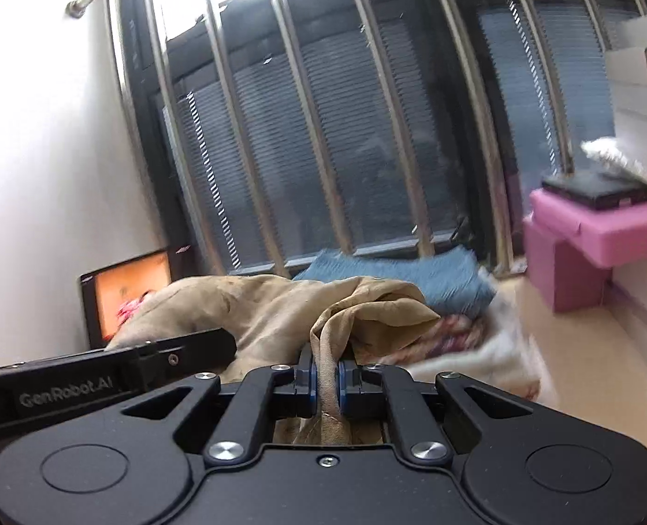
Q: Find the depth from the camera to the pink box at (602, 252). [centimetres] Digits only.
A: 24.8
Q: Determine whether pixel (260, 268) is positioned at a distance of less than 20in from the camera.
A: No
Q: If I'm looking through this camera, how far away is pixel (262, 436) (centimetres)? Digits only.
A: 6.1
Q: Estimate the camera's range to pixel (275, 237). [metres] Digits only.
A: 0.625
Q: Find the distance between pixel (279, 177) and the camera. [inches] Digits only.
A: 24.8
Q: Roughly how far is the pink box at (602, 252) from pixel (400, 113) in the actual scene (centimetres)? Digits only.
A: 35.3
